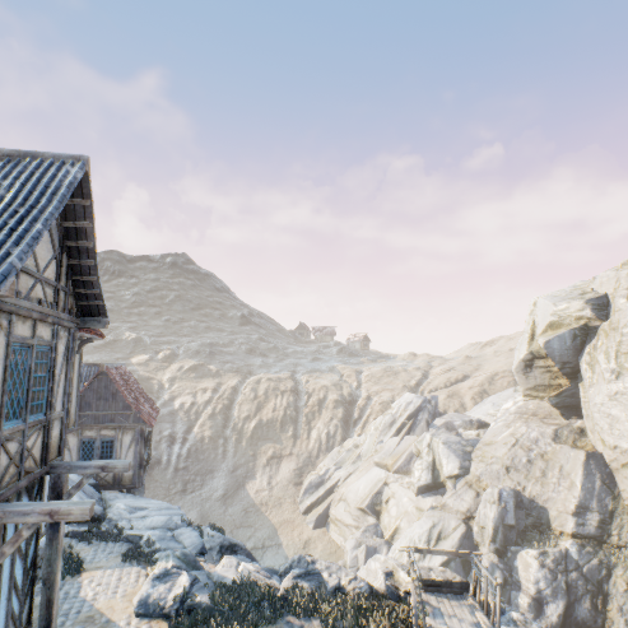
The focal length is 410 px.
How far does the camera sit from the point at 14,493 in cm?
646

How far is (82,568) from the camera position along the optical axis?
11.6m

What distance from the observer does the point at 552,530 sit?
25.4m

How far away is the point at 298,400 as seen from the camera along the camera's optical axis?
59601mm

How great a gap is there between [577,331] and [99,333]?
3043 centimetres

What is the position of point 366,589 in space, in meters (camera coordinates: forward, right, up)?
(11.34, 1.35, -7.43)

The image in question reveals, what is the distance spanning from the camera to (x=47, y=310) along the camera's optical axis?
734 cm

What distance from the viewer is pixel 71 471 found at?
7.77 metres

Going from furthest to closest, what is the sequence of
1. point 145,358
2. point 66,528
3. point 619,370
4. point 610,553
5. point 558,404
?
point 145,358 → point 558,404 → point 619,370 → point 610,553 → point 66,528

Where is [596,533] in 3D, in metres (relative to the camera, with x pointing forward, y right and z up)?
(24.19, 15.40, -12.04)

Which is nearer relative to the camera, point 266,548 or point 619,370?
point 619,370

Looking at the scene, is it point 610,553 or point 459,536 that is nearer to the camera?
point 610,553

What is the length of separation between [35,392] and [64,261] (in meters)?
2.81

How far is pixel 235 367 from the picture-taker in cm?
7202

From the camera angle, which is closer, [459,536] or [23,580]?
[23,580]

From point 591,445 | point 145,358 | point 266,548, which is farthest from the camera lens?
point 145,358

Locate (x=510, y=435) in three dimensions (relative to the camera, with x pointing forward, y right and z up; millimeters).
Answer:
(32261, 14526, -9067)

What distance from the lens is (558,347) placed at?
100 feet

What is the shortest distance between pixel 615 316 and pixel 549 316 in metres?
4.67

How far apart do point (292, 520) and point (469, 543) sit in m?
16.2

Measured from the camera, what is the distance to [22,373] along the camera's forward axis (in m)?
6.49

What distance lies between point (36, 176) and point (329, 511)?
37707 mm

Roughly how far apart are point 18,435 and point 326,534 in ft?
112
